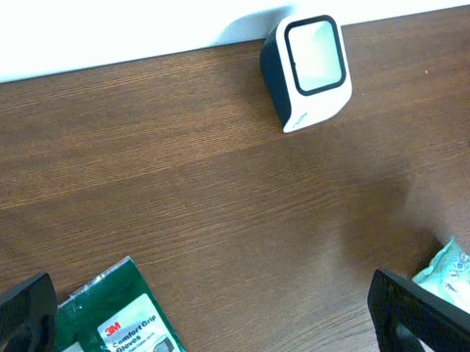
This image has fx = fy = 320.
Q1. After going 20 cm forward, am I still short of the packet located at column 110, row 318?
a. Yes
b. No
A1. b. No

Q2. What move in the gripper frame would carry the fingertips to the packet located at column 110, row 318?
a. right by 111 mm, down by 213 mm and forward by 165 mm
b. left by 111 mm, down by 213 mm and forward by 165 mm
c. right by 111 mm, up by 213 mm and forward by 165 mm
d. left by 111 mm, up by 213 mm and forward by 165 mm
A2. b. left by 111 mm, down by 213 mm and forward by 165 mm

